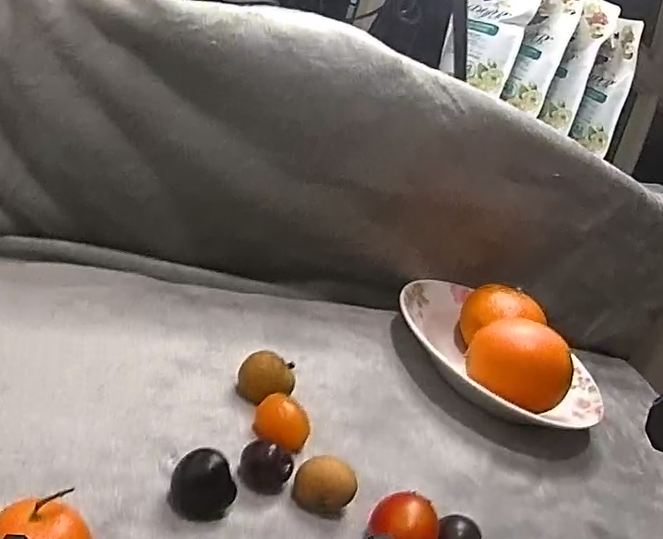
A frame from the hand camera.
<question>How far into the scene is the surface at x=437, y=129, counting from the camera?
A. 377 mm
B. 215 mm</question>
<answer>A</answer>
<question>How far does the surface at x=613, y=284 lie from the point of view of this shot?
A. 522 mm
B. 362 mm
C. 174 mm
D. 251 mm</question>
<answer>A</answer>
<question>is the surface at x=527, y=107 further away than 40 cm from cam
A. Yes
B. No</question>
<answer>A</answer>
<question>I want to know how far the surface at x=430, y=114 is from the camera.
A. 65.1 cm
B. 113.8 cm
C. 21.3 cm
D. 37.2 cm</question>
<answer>D</answer>
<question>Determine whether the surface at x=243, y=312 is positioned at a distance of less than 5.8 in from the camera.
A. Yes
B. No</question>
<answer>B</answer>
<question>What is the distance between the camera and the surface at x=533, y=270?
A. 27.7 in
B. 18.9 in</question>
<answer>B</answer>
